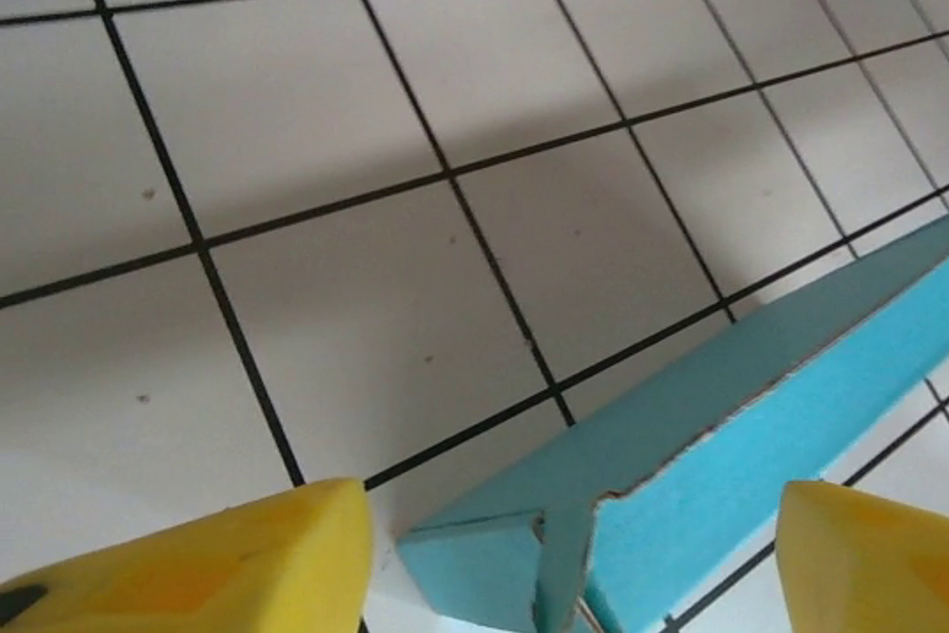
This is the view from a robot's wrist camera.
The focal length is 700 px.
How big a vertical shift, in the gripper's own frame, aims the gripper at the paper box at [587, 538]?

18 mm down

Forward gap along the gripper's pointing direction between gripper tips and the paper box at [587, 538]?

about 12 mm

